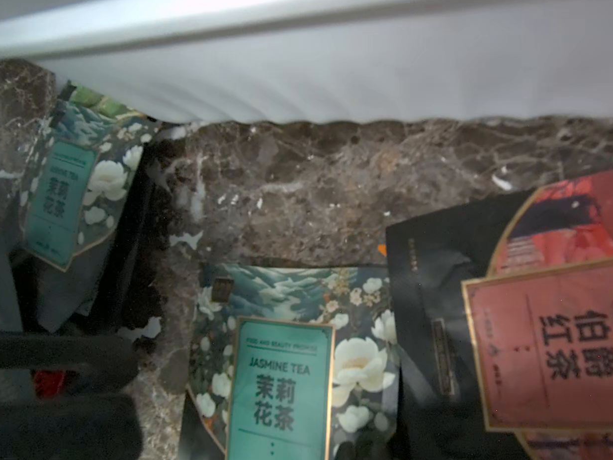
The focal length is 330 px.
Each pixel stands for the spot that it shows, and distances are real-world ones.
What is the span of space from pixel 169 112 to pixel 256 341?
0.277 feet

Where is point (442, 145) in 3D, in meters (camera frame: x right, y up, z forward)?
(0.043, 0.024, 0.102)

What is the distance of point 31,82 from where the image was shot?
23.0 centimetres

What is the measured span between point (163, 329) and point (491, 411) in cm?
12.7

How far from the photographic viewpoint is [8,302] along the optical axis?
0.16 m

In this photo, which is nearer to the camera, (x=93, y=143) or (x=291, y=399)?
(x=291, y=399)

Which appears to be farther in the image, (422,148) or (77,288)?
(77,288)

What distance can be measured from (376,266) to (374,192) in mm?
23

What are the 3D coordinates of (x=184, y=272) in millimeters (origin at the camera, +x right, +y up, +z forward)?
(-49, -17, 146)

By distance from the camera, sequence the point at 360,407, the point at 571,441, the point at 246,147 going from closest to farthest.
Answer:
the point at 571,441 → the point at 360,407 → the point at 246,147

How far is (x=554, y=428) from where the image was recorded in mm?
73

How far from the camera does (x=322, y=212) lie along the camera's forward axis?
4.69 inches

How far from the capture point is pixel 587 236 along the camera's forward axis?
0.08m

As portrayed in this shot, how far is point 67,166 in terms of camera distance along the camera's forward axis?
163mm

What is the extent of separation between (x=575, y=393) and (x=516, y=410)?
15 mm

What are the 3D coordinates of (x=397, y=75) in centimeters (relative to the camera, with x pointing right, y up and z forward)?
(2.0, 3.1, 7.4)

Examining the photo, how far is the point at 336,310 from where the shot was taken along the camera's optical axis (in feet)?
0.35

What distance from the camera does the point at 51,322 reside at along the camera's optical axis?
15.1 centimetres

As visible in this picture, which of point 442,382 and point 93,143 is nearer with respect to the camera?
point 442,382

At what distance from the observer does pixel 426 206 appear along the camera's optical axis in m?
0.10

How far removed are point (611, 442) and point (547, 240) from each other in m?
0.05

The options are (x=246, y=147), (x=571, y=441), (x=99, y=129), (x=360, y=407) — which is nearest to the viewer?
(x=571, y=441)
